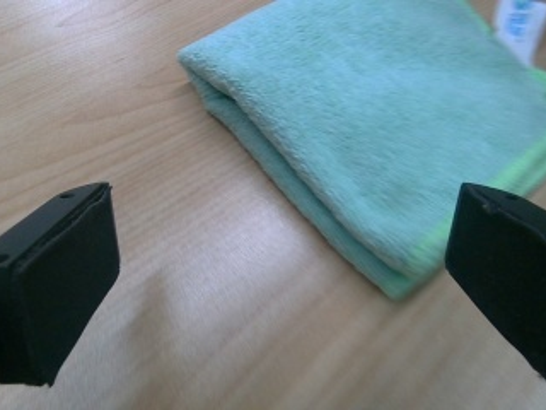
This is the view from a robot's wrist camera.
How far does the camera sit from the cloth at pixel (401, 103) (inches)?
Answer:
5.9 inches
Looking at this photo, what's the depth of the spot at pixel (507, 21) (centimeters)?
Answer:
17.5 centimeters
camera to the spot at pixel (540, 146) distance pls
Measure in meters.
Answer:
0.153 meters
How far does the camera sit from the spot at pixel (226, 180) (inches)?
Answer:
5.5 inches
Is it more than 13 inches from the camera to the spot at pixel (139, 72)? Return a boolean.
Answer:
false
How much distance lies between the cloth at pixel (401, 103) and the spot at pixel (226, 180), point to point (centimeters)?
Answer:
7.6 centimeters
